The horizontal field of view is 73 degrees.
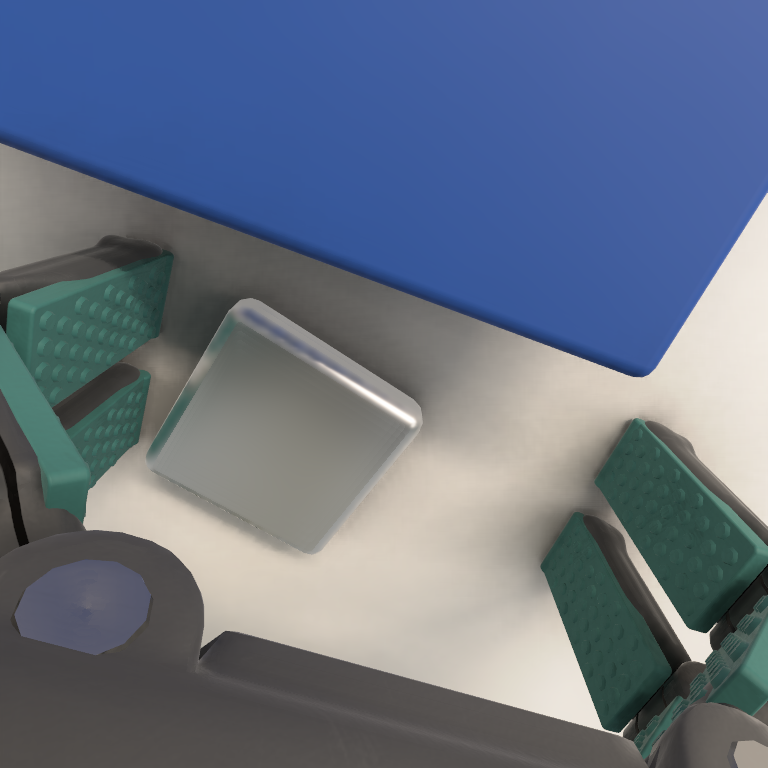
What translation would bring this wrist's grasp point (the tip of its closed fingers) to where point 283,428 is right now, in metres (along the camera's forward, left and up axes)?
(-0.012, 0.022, 0.001)

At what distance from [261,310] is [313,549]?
6.2 centimetres

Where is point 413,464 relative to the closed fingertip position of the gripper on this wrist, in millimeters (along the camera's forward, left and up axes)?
(5, -8, -10)

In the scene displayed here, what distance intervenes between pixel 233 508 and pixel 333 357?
46mm

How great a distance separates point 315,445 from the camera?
11.8cm

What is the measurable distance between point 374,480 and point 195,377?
4.7cm

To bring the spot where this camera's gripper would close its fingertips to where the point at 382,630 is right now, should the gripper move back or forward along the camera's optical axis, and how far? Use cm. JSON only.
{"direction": "forward", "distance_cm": 2.9}

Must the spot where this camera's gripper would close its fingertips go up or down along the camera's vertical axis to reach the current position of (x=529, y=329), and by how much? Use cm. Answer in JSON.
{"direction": "up", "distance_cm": 1.9}

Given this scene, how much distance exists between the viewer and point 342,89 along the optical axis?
0.067 m

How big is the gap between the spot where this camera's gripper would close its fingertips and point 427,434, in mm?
12

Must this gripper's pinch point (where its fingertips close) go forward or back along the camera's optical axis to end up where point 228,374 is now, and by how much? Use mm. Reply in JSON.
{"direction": "back", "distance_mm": 17}

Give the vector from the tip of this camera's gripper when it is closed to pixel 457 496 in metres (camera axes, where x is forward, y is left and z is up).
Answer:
(0.008, -0.020, -0.019)

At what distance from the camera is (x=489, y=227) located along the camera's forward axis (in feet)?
0.241

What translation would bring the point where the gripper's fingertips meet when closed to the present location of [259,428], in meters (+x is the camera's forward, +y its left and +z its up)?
(-0.012, 0.027, 0.001)

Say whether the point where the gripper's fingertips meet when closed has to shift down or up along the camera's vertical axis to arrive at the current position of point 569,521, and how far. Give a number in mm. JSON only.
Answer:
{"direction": "down", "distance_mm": 25}

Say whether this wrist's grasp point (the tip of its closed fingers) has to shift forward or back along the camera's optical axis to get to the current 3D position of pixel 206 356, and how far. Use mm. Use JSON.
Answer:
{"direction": "back", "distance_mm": 17}

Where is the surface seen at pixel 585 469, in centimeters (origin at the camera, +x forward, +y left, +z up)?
(13.3, -5.2, -2.2)

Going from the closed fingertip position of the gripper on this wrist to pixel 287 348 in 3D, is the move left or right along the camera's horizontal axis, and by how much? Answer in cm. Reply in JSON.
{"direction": "left", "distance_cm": 1.9}

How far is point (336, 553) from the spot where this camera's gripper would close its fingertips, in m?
0.043

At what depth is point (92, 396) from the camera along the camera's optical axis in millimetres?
106
